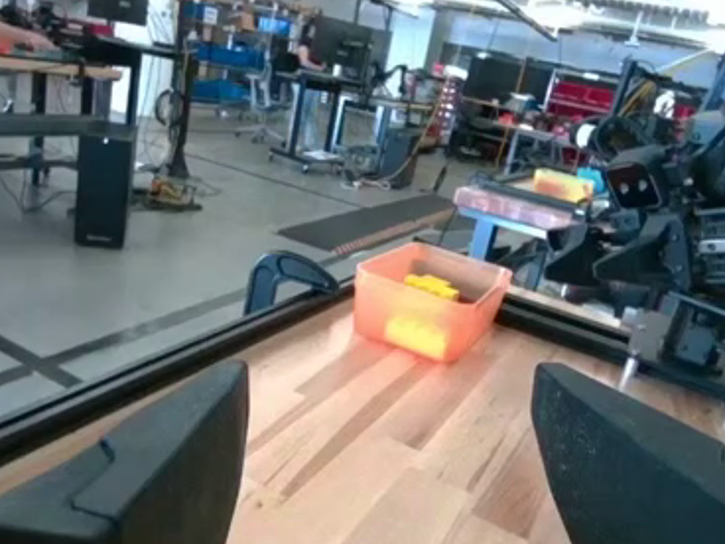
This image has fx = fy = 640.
Q1. Farther one, the surface at (x=270, y=123) or the surface at (x=56, y=489)?
A1. The surface at (x=270, y=123).

Q2. Guess how far the surface at (x=239, y=54) is from the lens.
A2. ~5.33 m.

Q3. Depth comparison between the surface at (x=479, y=54) and the surface at (x=156, y=450): which is farther?
A3. The surface at (x=479, y=54).

Q4. Camera-to-surface at (x=142, y=535) range?
A4. ~0.06 m.

Q5. Please report the distance between the lens and the surface at (x=290, y=66).
A5. ~5.35 m.

